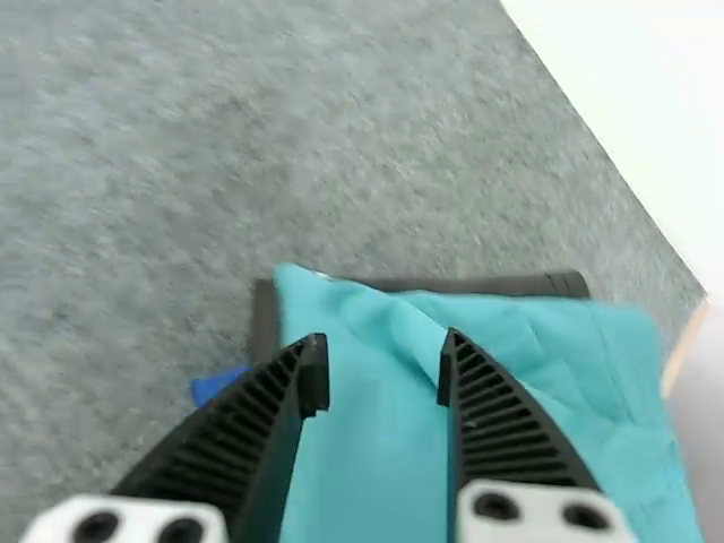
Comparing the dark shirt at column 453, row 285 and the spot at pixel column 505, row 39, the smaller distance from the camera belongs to the dark shirt at column 453, row 285.
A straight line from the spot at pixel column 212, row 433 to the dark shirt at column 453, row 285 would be 0.216m long.
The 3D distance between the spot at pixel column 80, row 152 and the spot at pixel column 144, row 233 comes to 0.047m.
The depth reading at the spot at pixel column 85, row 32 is 0.258m.
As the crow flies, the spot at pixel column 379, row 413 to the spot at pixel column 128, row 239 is 0.134m.
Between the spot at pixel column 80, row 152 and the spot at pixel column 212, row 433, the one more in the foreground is the spot at pixel column 212, row 433.
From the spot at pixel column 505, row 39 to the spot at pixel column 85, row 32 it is 0.287m.
